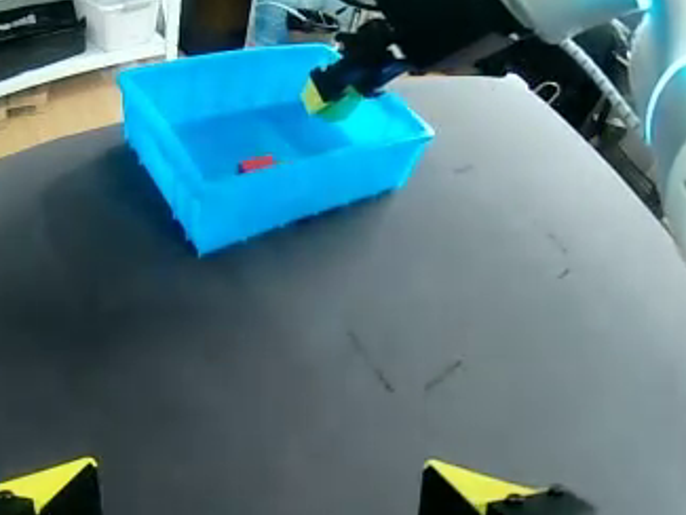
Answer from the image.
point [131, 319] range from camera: 26.3 centimeters
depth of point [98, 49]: 146.7 centimeters
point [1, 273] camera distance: 24.9 centimeters
